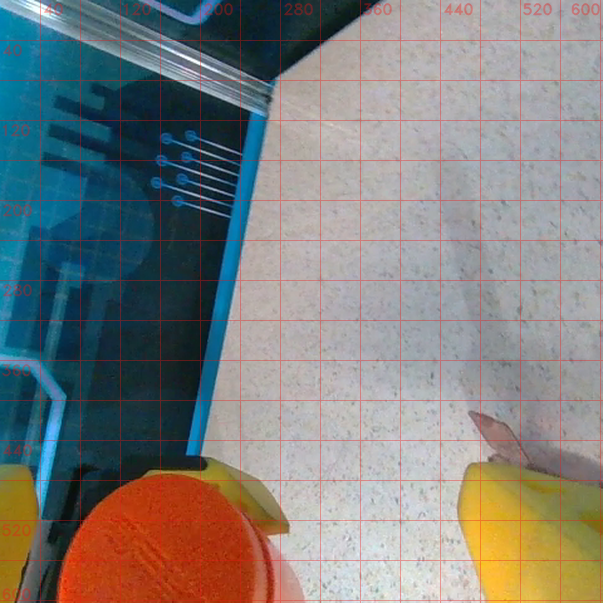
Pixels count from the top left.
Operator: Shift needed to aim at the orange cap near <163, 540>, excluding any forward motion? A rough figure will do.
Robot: Shift it 2 cm to the left and 3 cm down.
